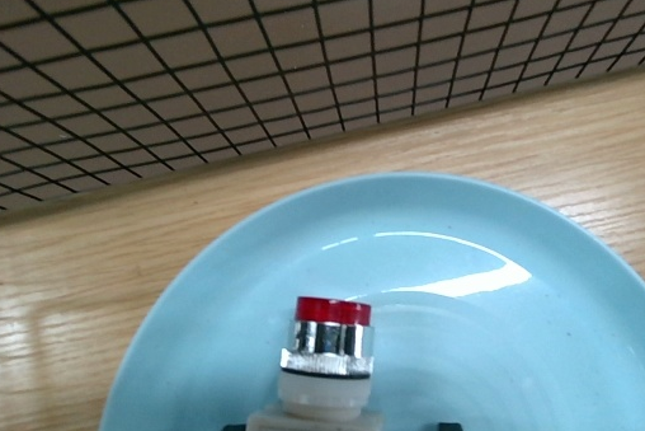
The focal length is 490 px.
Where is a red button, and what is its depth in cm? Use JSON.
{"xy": [312, 309], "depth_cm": 15.0}
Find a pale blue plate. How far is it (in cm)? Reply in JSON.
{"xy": [518, 332], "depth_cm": 16.3}
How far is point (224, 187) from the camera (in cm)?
17.9
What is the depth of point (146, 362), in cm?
15.3
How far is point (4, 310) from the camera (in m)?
0.175
